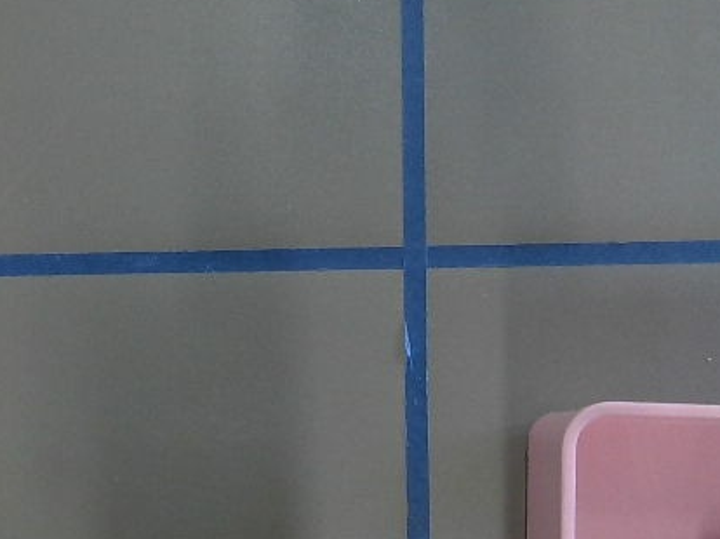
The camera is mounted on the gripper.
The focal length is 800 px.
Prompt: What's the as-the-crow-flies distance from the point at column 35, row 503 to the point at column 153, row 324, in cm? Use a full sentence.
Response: The Euclidean distance from the point at column 35, row 503 to the point at column 153, row 324 measures 10 centimeters.

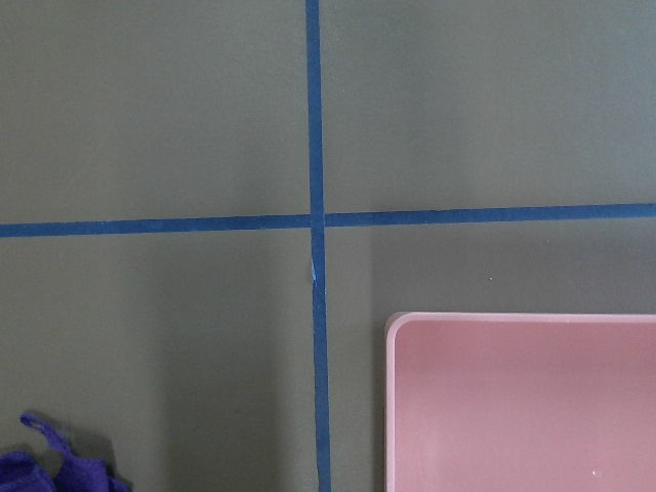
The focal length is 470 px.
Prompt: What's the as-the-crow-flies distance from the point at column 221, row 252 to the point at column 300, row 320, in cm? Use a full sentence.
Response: The Euclidean distance from the point at column 221, row 252 to the point at column 300, row 320 measures 8 centimeters.

